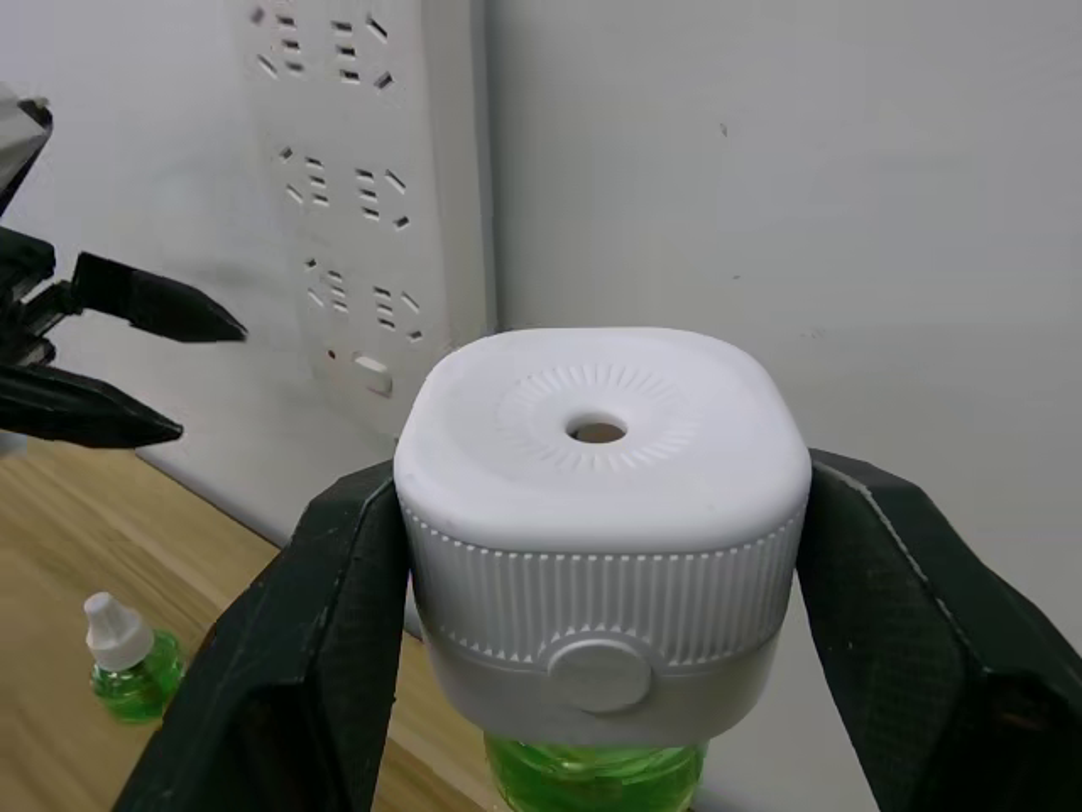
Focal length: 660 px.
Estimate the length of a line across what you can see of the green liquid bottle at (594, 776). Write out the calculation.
Real size ~ 3.3 cm
Edges: (494, 771), (698, 782)
Apparent size = sqrt((698 - 494)**2 + (782 - 771)**2) = 204 px
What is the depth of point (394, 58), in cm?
17.7
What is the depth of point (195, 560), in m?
0.443
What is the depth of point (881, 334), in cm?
17.5
